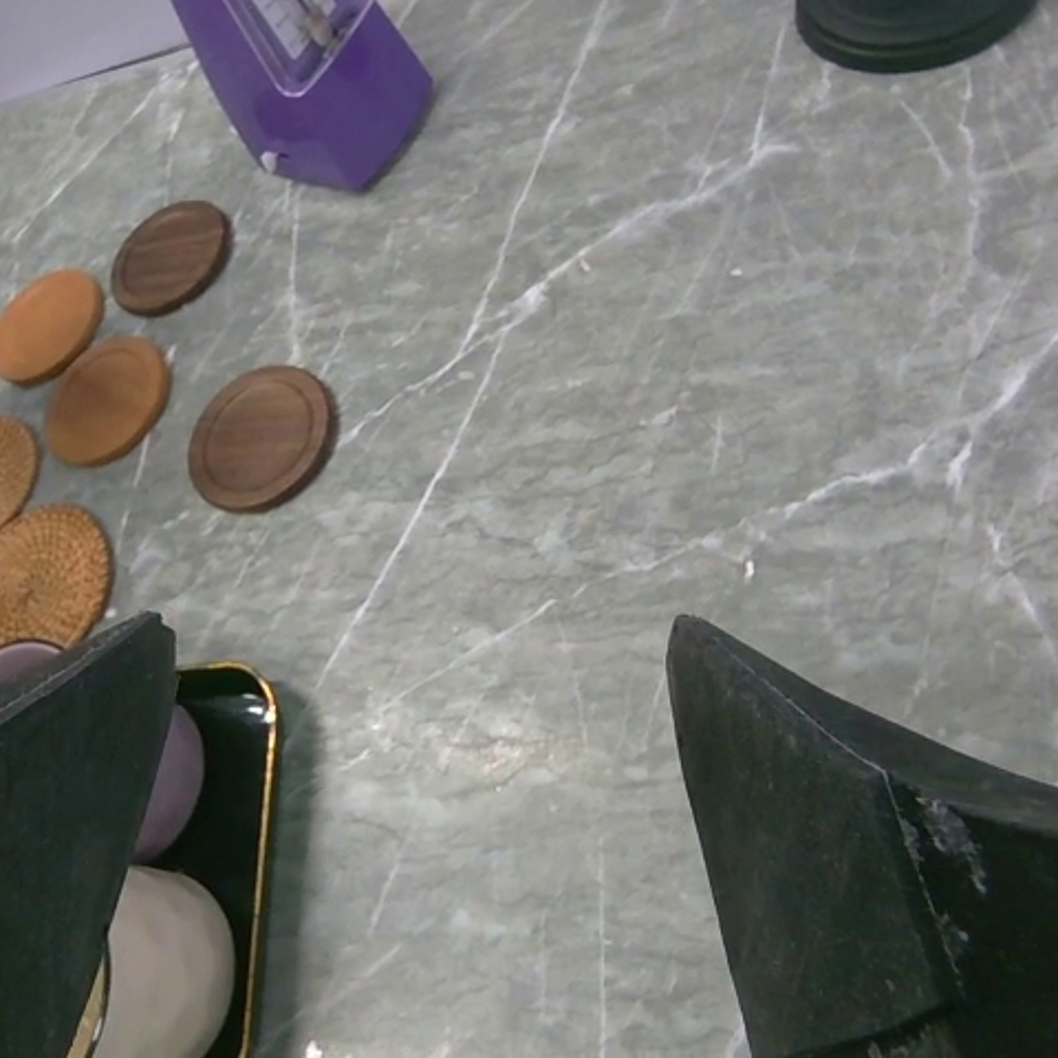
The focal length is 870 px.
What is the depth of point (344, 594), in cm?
42.3
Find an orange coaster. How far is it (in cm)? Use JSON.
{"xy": [45, 329], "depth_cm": 58.1}
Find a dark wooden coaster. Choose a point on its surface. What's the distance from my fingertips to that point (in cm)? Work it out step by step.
Where the fingertips would meet: pixel (420, 633), depth ~ 14.9 cm
Dark wooden coaster: pixel (265, 435), depth ~ 47.2 cm
Forward = object depth - fingertip depth = 47.2 - 14.9 = 32.3 cm
Right of the fingertips ~ -9.6 cm
Down from the fingertips ~ -6.8 cm
Total distance = sqrt(forward**2 + right**2 + down**2) = sqrt(32.3**2 + (-9.6)**2 + (-6.8)**2) = 34.4 cm
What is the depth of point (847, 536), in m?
0.351
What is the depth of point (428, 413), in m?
0.448
